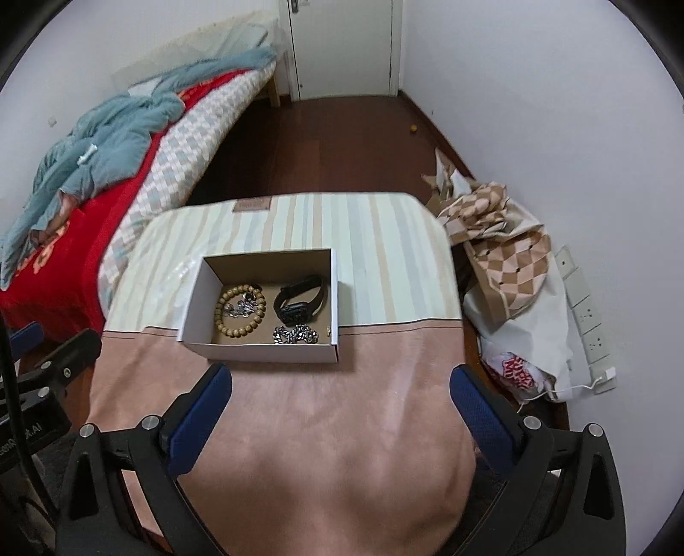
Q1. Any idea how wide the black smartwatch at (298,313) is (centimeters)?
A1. Just about 6.8 cm.

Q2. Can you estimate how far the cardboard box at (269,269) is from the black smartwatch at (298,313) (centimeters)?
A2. Around 7.4 cm, point to point.

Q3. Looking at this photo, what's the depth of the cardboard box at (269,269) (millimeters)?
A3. Maybe 342 mm.

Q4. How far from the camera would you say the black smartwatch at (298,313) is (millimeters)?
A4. It's 322 mm away.

